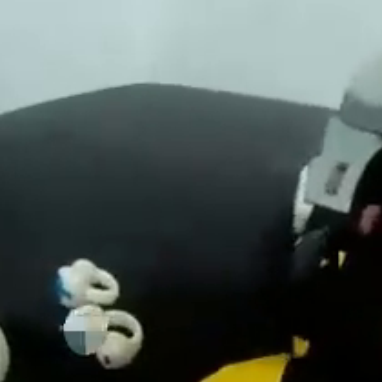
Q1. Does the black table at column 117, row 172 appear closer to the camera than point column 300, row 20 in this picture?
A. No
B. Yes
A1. B. Yes

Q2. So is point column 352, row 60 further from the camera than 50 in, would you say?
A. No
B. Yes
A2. A. No

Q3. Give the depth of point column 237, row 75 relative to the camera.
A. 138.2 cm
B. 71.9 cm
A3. B. 71.9 cm

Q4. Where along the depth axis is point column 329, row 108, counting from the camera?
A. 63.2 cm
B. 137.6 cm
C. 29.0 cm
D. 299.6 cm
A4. A. 63.2 cm

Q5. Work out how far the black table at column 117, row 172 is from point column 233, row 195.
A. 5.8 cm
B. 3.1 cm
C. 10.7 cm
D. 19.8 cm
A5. C. 10.7 cm

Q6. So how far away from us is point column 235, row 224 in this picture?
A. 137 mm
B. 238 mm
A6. B. 238 mm

